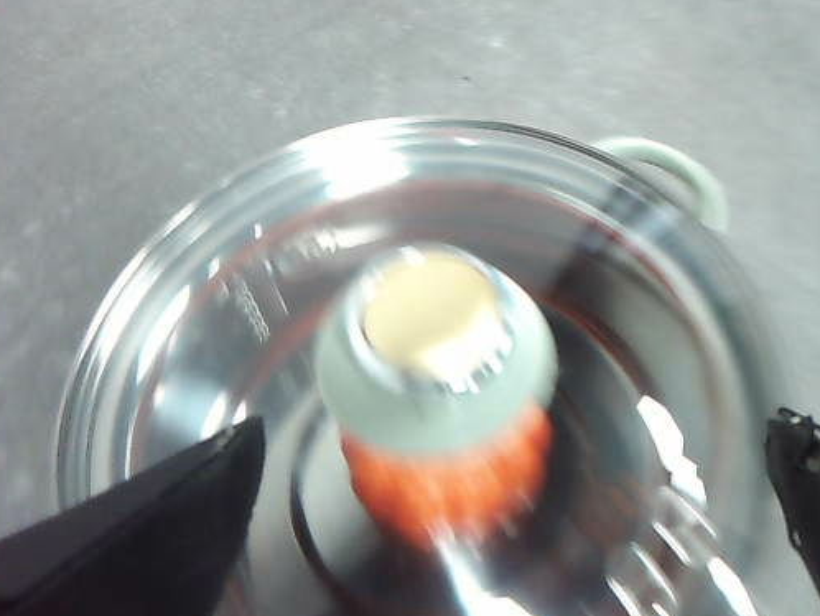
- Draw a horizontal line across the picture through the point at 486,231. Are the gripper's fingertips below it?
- Yes.
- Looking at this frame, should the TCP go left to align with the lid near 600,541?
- no
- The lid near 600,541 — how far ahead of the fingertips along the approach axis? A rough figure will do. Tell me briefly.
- Along the tool axis, the lid near 600,541 sits beyond the tool tip by 6 inches.
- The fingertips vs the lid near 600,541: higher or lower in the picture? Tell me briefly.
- The fingertips are higher in the picture.
